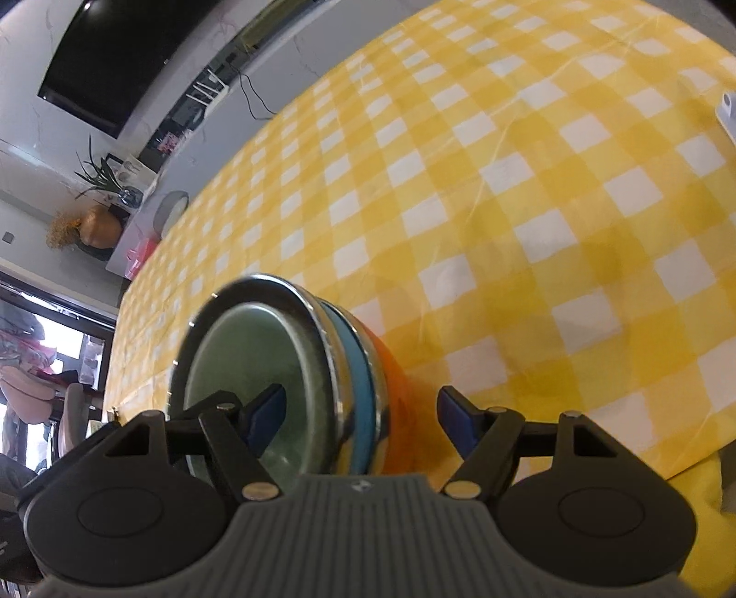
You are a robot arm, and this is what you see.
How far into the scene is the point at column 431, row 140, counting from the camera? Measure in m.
approx. 0.259 m
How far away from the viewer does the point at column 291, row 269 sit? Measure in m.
approx. 0.311 m
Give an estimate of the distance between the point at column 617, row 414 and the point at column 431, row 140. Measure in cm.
approx. 24.1 cm
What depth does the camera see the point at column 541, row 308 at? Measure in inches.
approx. 6.5 in
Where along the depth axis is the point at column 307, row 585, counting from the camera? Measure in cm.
approx. 3.4 cm
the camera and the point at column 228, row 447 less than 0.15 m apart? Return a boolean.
true
